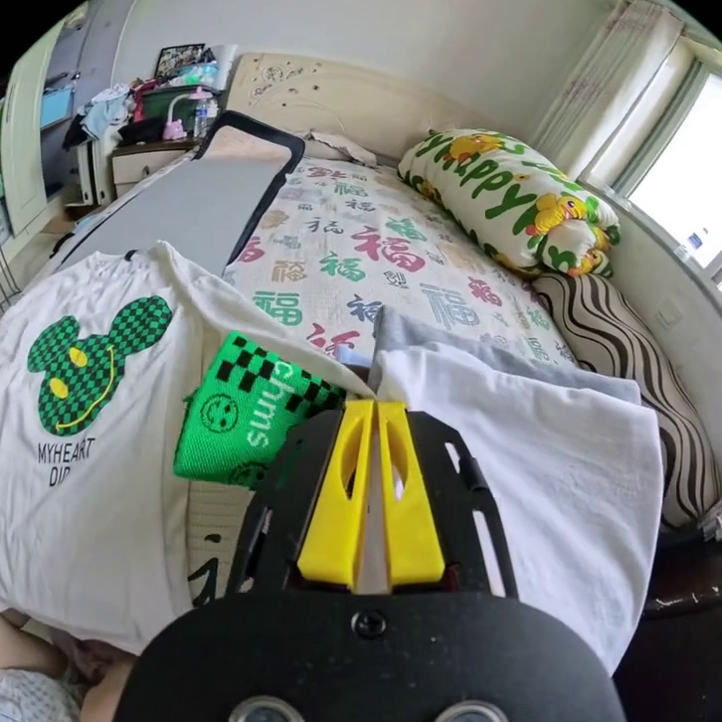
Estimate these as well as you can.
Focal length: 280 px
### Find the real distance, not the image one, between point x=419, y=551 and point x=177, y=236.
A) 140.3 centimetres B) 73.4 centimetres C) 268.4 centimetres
B

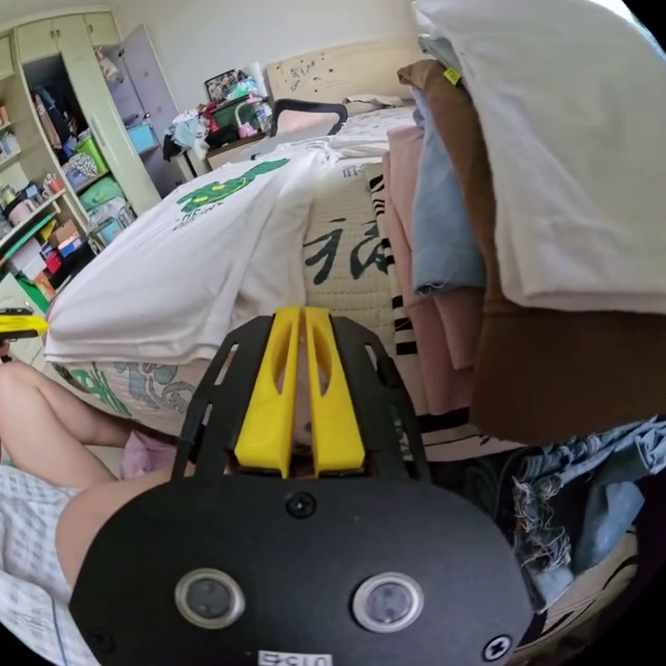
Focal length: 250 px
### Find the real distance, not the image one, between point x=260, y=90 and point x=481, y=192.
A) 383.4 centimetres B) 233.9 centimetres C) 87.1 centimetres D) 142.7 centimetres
B

